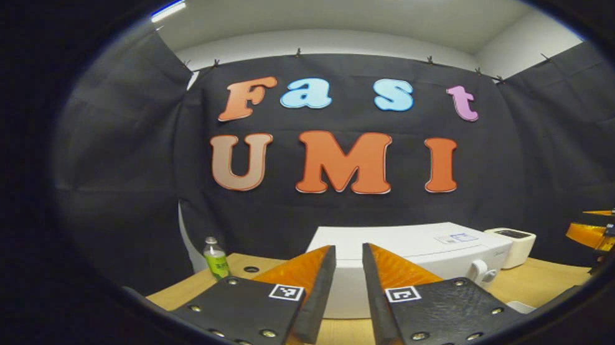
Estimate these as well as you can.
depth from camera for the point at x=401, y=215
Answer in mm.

679

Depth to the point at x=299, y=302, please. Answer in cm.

7.5

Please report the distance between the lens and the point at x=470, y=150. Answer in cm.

61.9

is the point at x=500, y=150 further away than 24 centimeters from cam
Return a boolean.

True

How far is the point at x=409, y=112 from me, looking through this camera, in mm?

676

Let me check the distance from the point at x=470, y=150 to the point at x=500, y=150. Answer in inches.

6.6

